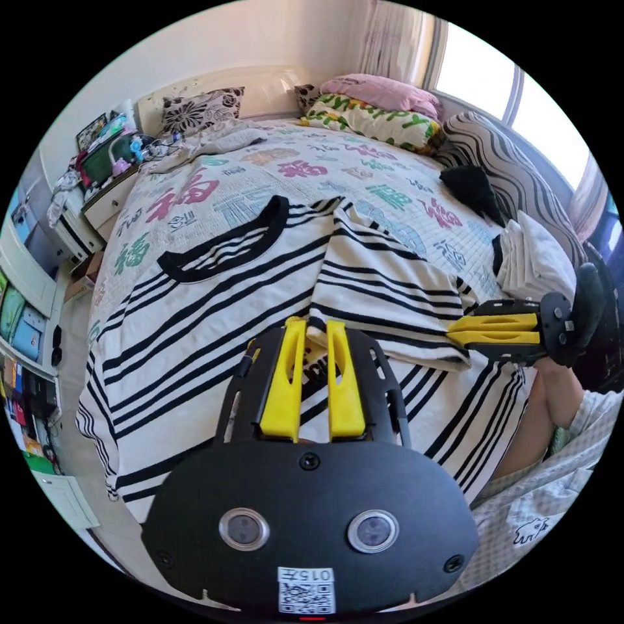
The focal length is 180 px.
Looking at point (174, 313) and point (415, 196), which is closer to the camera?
point (174, 313)

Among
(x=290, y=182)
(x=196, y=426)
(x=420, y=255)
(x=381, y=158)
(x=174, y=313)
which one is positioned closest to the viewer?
(x=196, y=426)

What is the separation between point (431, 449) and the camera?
159 mm

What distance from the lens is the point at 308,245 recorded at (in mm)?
265

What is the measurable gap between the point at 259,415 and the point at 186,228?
386 millimetres

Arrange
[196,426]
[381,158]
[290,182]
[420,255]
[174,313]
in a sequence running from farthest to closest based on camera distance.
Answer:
[381,158], [290,182], [420,255], [174,313], [196,426]

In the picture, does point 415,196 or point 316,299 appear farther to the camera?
point 415,196

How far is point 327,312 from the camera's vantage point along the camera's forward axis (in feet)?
0.71

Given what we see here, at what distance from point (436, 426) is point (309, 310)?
0.22 meters

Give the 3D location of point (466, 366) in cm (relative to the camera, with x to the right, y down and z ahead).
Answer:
(21.9, 7.1, 20.4)

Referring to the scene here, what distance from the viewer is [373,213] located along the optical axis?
12.95 inches

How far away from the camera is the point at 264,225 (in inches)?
10.88

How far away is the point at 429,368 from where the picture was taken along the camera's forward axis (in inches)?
8.06

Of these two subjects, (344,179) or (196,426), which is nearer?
(196,426)

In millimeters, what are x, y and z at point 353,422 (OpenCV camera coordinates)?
(15, 40, 62)

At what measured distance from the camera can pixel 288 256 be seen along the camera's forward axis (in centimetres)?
25.1

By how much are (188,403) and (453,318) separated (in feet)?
1.21

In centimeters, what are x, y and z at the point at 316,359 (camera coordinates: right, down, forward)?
(0.2, 4.6, 19.6)

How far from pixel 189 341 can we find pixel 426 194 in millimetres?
670

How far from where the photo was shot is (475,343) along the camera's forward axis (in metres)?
0.18

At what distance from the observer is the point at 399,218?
33.3 centimetres

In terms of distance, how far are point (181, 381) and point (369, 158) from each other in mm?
831

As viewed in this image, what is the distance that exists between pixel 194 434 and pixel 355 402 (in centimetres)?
19.2
